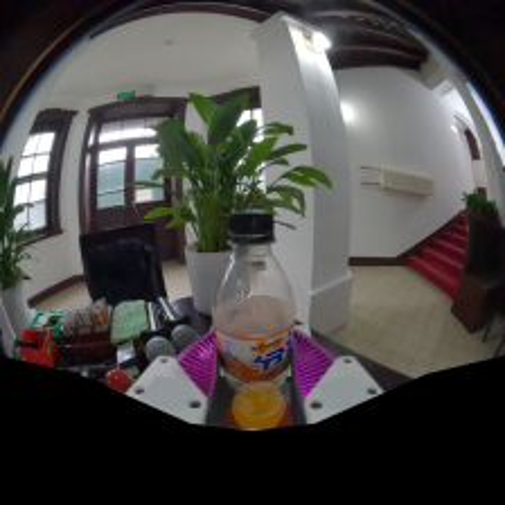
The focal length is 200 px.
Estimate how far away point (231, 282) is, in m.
0.109
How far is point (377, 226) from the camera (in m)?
2.380
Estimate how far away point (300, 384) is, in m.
0.075
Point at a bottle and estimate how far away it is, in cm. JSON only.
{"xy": [253, 307], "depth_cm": 10.2}
